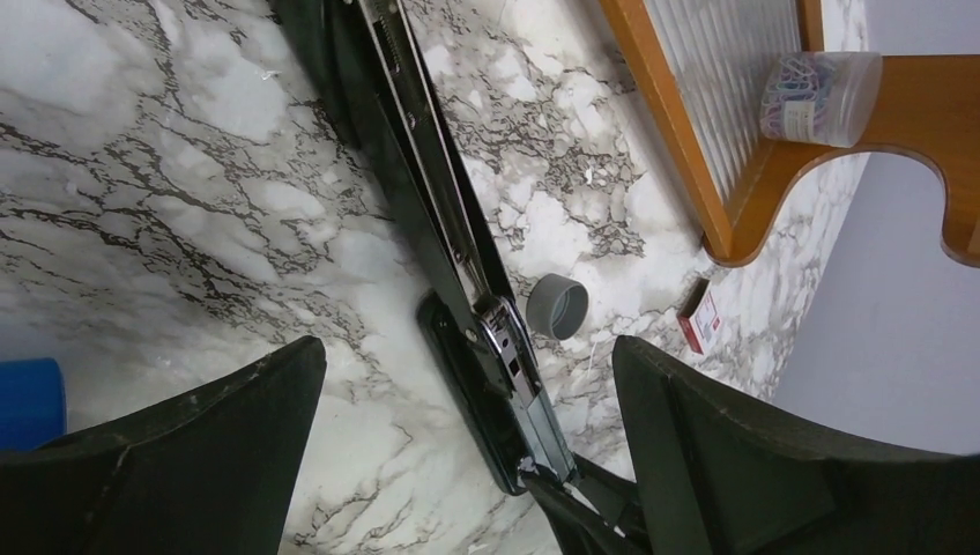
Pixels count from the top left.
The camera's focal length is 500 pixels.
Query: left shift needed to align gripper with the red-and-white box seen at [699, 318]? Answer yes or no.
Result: No
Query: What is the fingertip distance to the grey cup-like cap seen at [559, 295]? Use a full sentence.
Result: The gap from the gripper tips to the grey cup-like cap seen at [559, 295] is around 109 millimetres.
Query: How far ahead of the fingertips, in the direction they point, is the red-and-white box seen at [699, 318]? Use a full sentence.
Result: The approach depth from the fingertips to the red-and-white box seen at [699, 318] is about 158 millimetres.
